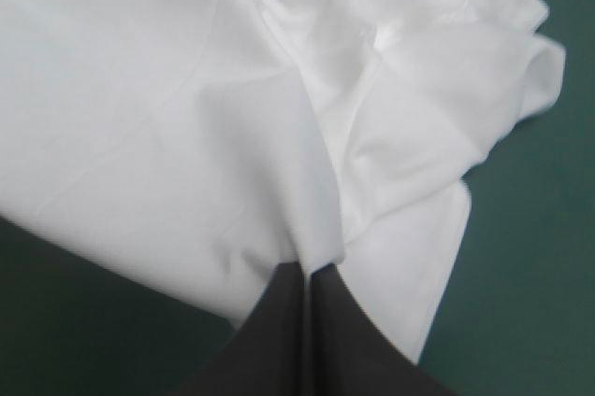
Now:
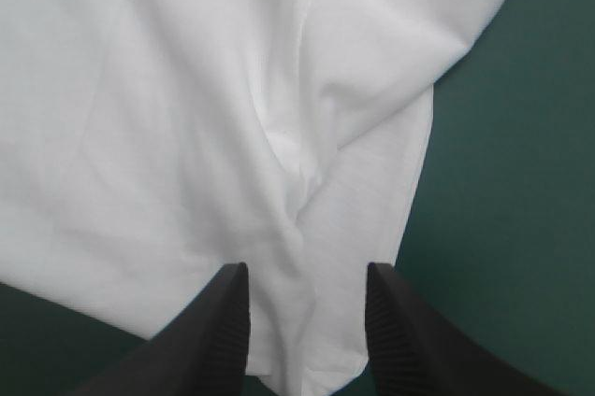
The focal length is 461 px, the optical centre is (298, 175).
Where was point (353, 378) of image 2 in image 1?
out of view
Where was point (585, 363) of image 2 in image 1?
out of view
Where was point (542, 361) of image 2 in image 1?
out of view
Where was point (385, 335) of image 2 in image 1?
on the gripper
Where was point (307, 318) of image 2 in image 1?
out of view
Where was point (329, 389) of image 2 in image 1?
out of view
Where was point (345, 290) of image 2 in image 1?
out of view
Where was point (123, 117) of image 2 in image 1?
out of view
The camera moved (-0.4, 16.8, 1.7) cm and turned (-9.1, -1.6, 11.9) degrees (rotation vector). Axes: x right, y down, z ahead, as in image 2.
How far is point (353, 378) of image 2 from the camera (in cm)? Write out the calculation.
Match in image 1: out of view, so can't triangulate
Estimated depth ~ 20.4 cm
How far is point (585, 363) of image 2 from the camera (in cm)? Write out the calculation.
Match in image 1: out of view, so can't triangulate
Estimated depth ~ 19.0 cm
